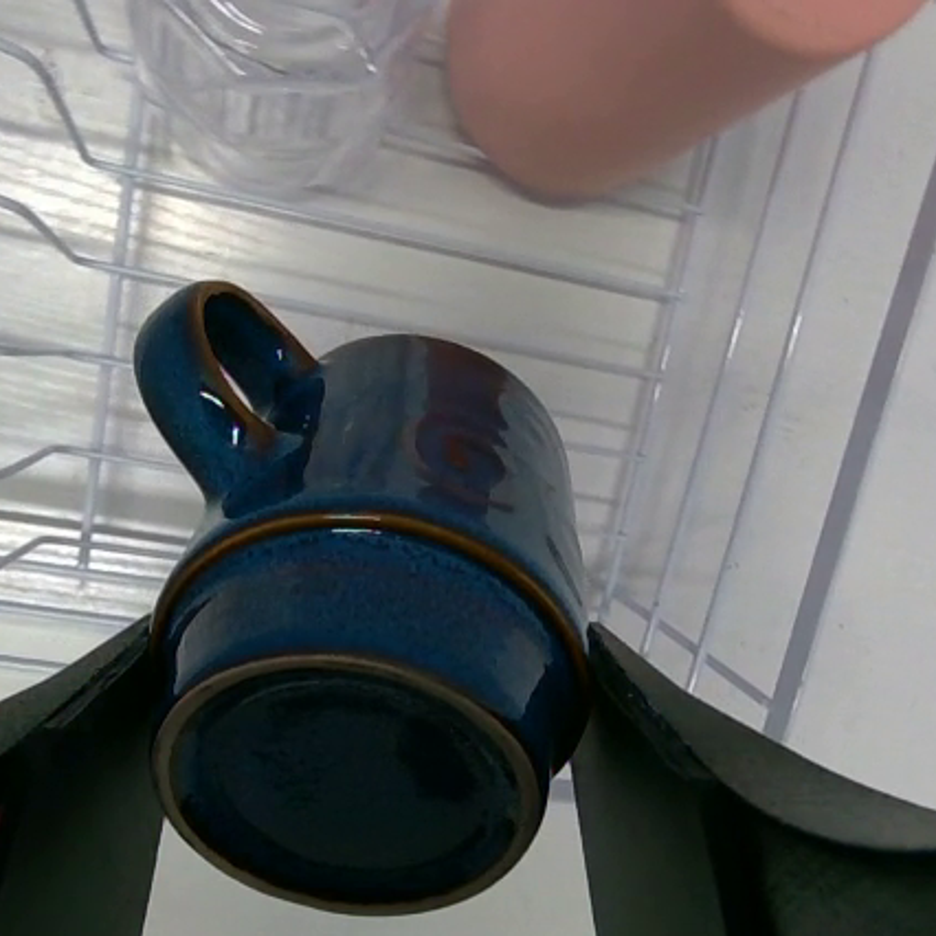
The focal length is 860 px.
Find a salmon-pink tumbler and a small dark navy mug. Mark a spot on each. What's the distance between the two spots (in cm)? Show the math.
Salmon-pink tumbler: at (578, 93), depth ≈ 21.8 cm
Small dark navy mug: at (368, 625), depth ≈ 10.0 cm
Difference across the image ≈ 13.2 cm
Depth difference = 21.8 - 10.0 = 11.8 cm
Distance = √(difference across the image² + depth difference²) = √(13.2² + 11.8²) = 17.7 cm
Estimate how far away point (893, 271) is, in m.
0.340
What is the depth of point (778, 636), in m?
0.376
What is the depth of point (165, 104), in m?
0.280
